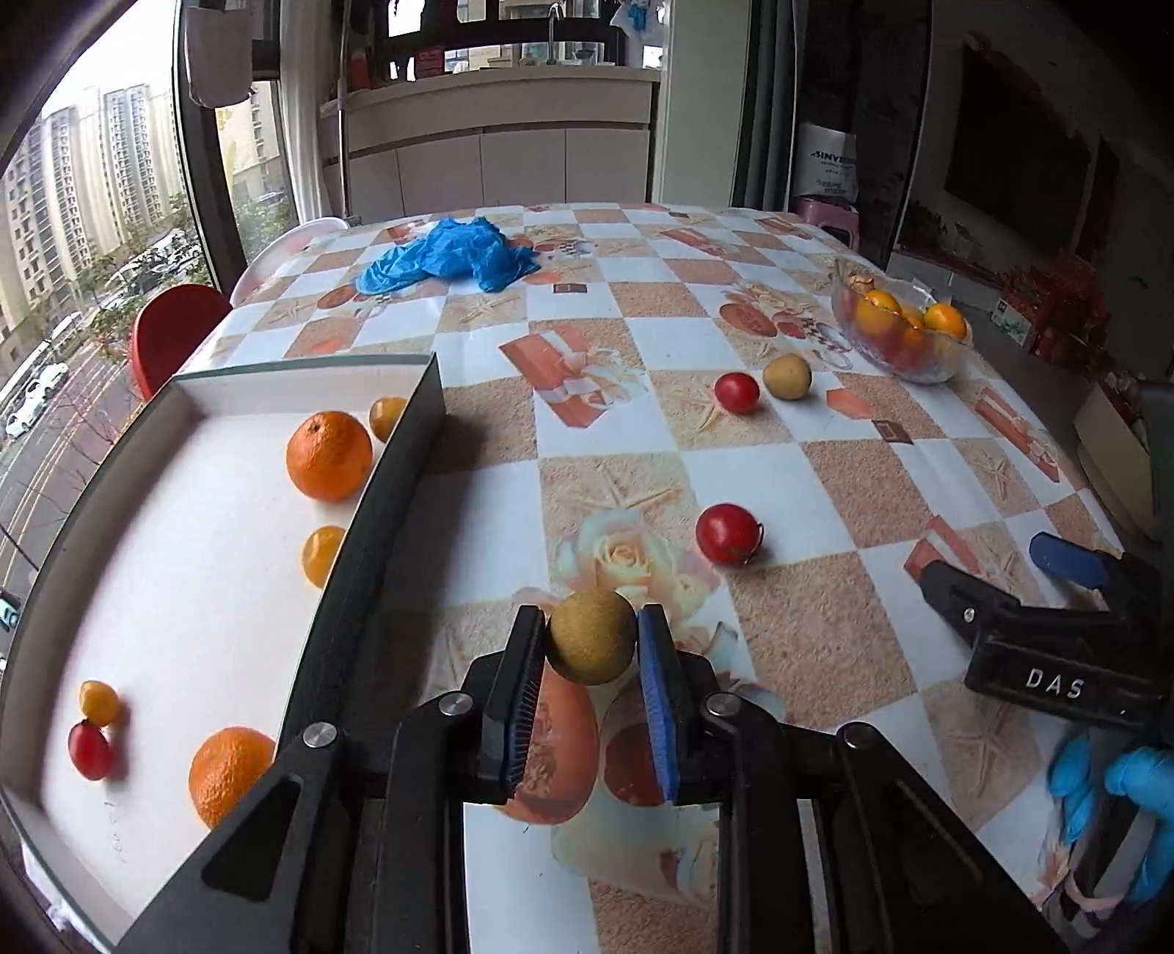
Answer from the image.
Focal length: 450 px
<question>How broad is the round fruit? Reply in plain English.</question>
<answer>Somewhere near 2.2 centimetres.</answer>
<question>Would you say the crumpled glove or the red tomato is farther from the camera? Reply in plain English.</question>
<answer>It's the crumpled glove.</answer>
<question>How far is the round fruit from where the picture was taken? Reply in plain English.</question>
<answer>The camera is 10.5 centimetres from the round fruit.</answer>
